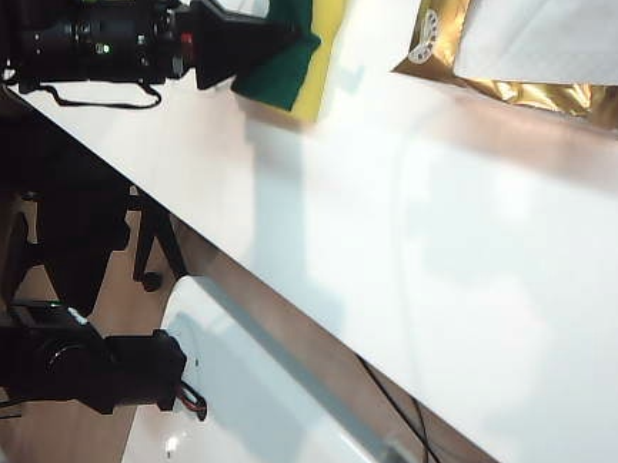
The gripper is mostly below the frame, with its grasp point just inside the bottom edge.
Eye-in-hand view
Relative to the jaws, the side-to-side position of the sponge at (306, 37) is 35 millimeters right.
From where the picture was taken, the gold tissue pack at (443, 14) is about 286 millimeters away.
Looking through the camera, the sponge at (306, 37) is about 458 millimeters away.
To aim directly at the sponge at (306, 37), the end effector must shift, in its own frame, down.
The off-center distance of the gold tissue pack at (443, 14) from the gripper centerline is 86 millimeters right.
